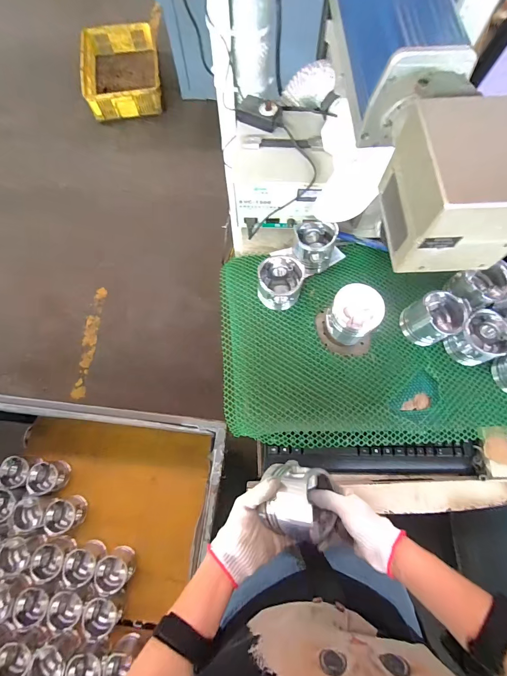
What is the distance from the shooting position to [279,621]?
276mm

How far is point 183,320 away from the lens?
1.631m

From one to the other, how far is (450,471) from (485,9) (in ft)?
2.435

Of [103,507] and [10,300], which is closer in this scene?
[103,507]

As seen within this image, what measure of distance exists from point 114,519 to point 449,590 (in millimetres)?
927

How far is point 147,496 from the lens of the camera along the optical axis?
3.228 feet

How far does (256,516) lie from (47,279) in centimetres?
165.8

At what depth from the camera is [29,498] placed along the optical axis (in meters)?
0.895

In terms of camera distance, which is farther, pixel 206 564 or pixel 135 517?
pixel 135 517

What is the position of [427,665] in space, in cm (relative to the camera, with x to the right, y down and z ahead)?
(13.0, 24.5, 23.0)

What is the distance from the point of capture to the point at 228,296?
2.214 ft

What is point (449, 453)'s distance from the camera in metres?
0.634

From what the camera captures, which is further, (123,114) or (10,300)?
(123,114)

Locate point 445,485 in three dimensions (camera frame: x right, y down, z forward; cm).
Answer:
(38.2, 29.3, 61.0)

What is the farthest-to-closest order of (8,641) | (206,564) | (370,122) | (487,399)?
(8,641)
(487,399)
(206,564)
(370,122)

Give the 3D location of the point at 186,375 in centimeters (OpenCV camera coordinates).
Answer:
(-36.2, 20.0, 166.1)

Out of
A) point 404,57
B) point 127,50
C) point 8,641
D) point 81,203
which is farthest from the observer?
point 127,50

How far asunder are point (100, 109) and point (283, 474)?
7.011 ft

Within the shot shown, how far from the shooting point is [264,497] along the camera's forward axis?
0.411 meters

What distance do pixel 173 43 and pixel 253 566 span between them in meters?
1.951

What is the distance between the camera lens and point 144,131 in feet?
5.856

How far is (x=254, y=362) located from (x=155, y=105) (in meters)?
1.857

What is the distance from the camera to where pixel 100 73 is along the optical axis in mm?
1880
